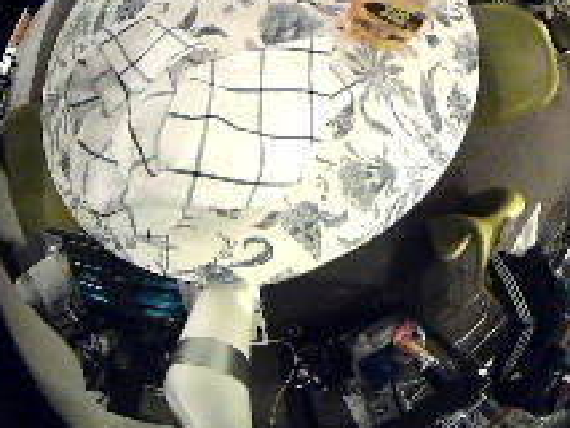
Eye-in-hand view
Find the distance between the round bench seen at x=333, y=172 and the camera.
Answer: 9.9 in from the camera.
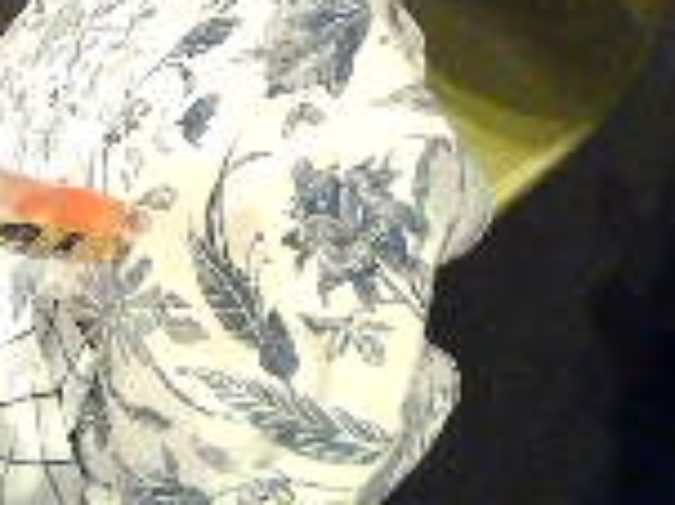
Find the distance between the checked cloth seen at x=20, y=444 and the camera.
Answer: 7.1 in from the camera.
